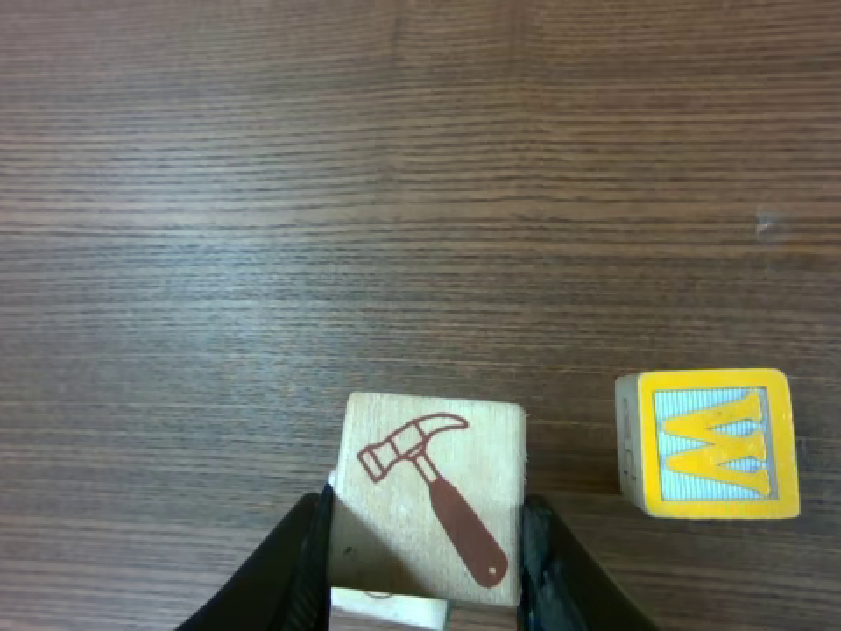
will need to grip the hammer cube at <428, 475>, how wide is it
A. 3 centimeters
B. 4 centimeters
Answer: A.
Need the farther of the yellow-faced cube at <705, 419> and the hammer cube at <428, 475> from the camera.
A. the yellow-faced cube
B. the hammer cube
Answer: A.
